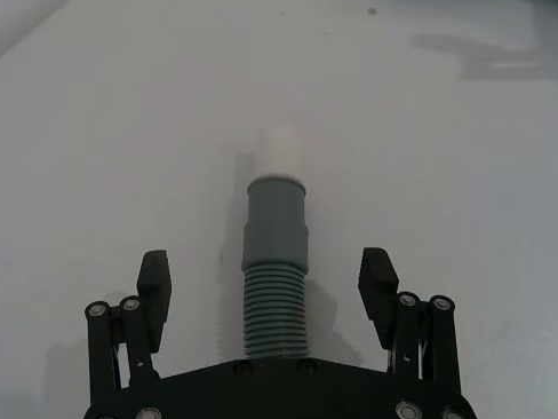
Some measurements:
- closer to viewer the surface at (160, 305) vs the surface at (70, 232): The surface at (160, 305)
- foreground pick, the surface at (153, 212) vs the surface at (76, 15): The surface at (153, 212)
- farthest of the surface at (23, 236) and the surface at (486, 160): The surface at (486, 160)
